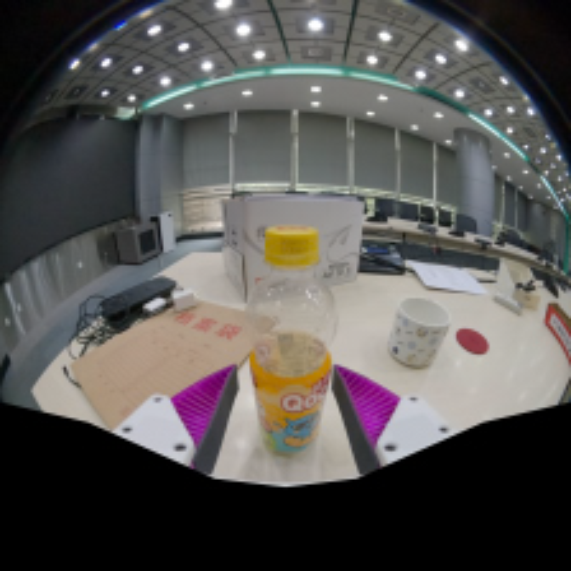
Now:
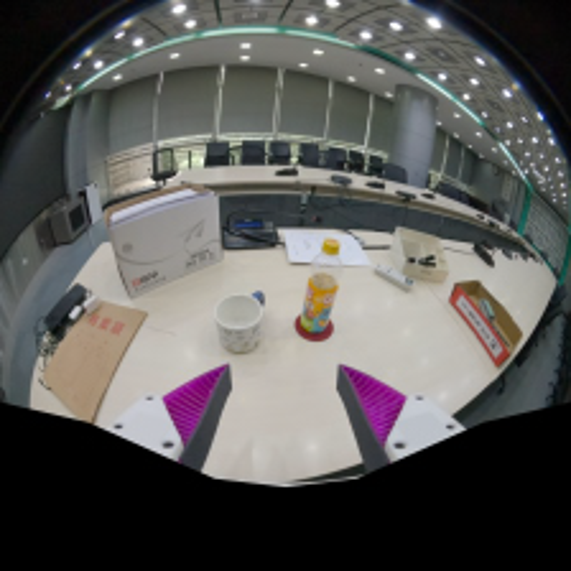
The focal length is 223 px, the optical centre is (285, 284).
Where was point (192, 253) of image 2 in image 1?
[331, 263]
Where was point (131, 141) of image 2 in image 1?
[207, 179]
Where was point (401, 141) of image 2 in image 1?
[467, 191]
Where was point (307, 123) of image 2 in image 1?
[379, 177]
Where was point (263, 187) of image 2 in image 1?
hidden
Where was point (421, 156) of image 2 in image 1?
[486, 205]
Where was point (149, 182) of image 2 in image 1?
hidden
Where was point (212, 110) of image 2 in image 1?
[289, 158]
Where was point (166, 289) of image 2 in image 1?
[298, 299]
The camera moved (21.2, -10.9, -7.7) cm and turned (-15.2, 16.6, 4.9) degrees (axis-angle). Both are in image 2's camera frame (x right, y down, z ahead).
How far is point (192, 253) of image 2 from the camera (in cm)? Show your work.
Match in image 1: (331, 263)
Lens distortion: too large to triangulate
Depth by eye ≈ 59.0 cm
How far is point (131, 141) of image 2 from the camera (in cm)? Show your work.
Match in image 1: (207, 179)
Lens distortion: too large to triangulate
Depth by eye ≈ 309.0 cm
